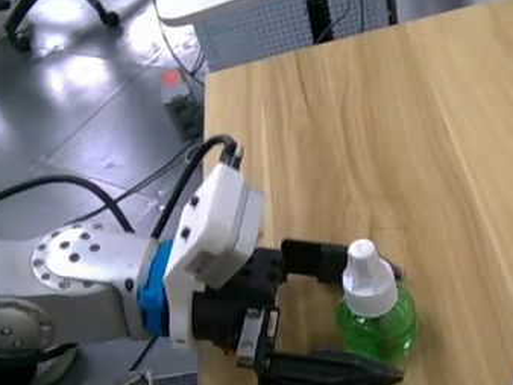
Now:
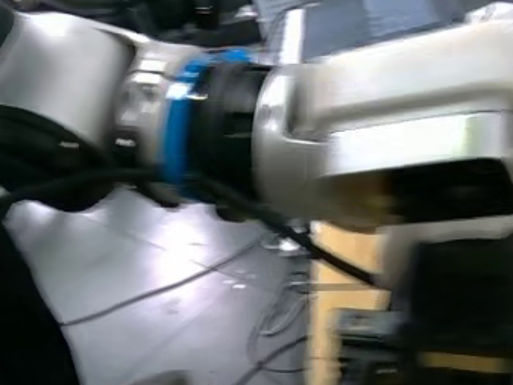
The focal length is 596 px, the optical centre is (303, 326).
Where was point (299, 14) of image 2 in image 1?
out of view
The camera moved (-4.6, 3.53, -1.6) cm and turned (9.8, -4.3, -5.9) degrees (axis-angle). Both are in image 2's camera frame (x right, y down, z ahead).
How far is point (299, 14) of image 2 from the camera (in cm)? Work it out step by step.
Same point in image 1: out of view, so can't triangulate
Depth by eye ≈ 89.1 cm
